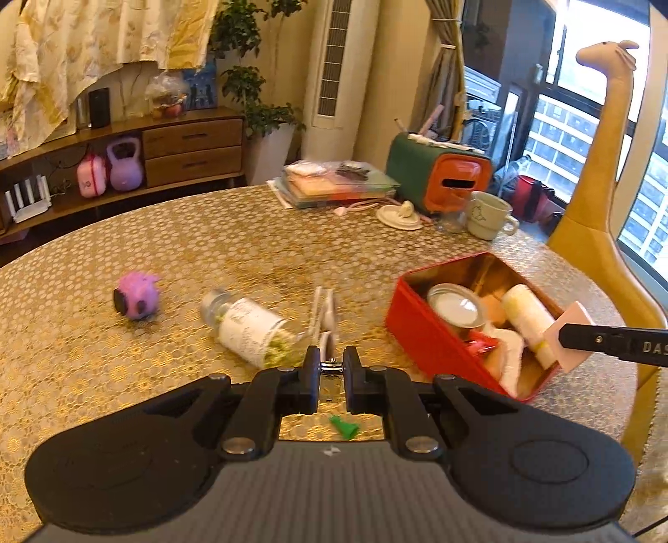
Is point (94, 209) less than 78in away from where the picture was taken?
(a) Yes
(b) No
(a) Yes
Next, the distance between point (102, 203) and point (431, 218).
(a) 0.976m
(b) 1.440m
(b) 1.440m
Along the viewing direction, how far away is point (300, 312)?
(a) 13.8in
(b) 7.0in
(a) 13.8in
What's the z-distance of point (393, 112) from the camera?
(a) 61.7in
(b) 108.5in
(a) 61.7in
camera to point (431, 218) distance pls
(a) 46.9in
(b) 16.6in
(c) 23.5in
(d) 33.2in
(c) 23.5in
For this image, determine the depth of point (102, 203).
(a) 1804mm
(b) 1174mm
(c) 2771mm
(b) 1174mm
